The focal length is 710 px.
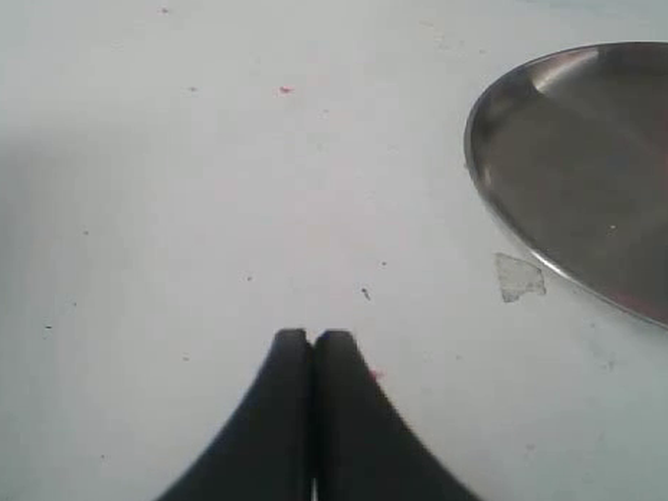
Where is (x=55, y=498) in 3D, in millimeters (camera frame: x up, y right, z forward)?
(-84, -95, 248)

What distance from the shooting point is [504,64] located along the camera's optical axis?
0.491 metres

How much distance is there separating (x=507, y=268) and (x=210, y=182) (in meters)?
0.163

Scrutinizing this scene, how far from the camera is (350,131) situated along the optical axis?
426mm

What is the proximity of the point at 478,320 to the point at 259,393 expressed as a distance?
0.227 m

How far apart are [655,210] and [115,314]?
0.266 m

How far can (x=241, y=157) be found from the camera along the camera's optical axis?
0.405 m

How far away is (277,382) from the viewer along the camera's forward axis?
9.8 cm

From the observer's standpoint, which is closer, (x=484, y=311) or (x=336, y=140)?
(x=484, y=311)

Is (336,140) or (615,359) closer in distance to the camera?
(615,359)

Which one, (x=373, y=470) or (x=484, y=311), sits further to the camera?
(x=484, y=311)

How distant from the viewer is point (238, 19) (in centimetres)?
55.5

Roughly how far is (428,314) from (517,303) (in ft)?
0.132

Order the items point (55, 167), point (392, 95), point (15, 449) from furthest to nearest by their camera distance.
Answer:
point (392, 95) > point (55, 167) > point (15, 449)

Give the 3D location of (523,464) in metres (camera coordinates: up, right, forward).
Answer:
(-0.074, 0.066, 0.260)

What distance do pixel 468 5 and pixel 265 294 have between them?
0.364 meters

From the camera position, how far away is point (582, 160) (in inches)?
15.64

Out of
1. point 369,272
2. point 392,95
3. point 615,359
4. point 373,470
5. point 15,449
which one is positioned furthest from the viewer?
point 392,95

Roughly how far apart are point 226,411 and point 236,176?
155 mm

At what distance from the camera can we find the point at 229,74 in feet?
1.587

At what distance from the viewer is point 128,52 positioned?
20.08 inches

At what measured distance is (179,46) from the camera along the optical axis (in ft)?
1.701

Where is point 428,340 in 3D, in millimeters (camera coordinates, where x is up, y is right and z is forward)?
(-37, 39, 302)
